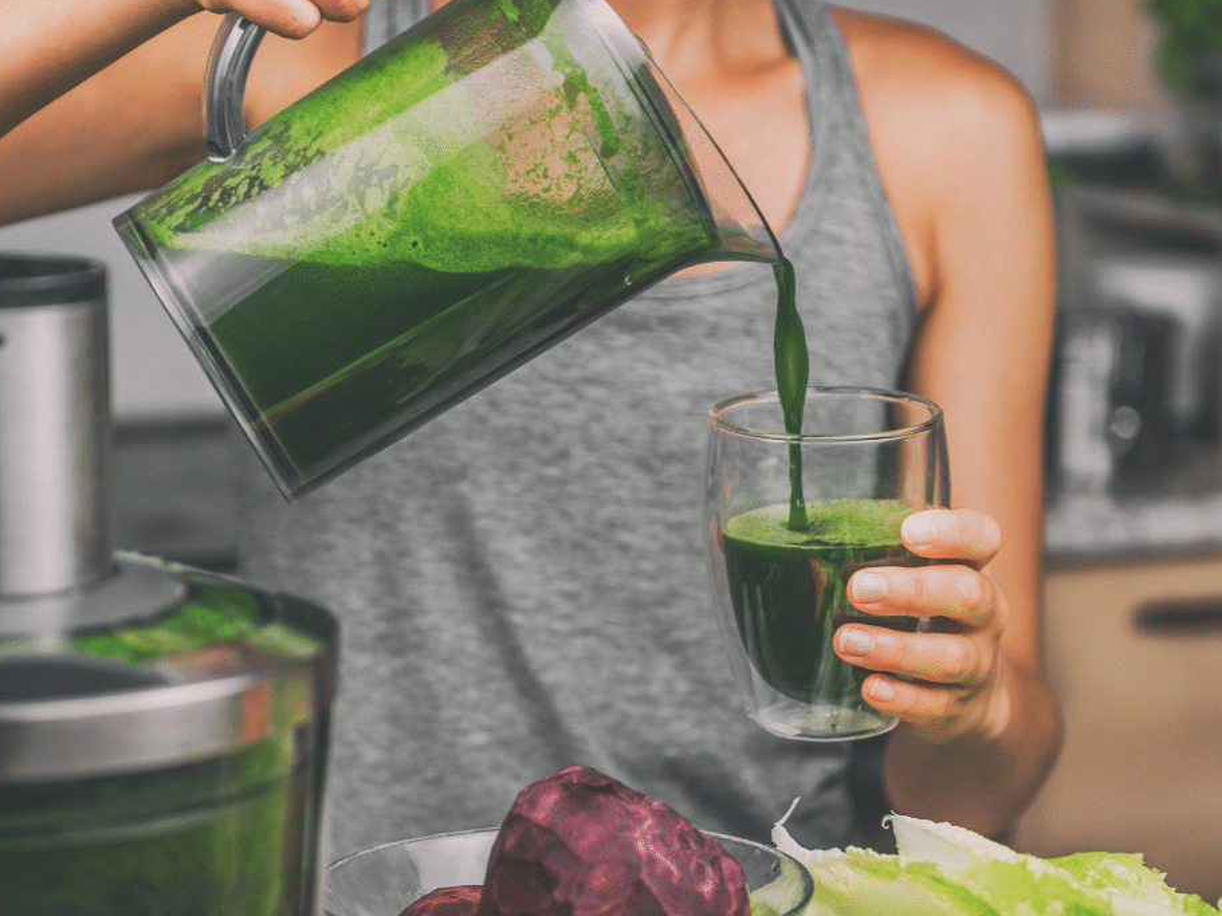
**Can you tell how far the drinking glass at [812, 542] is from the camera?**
About 97.8 centimetres from the camera.

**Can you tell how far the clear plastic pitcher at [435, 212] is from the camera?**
About 88.9 centimetres from the camera.

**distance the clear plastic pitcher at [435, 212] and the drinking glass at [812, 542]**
About 19.6 centimetres.

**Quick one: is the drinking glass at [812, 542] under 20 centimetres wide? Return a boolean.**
True

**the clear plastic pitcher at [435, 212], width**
Probably around 14.8 centimetres.

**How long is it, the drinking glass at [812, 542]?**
Around 13.2 centimetres long.

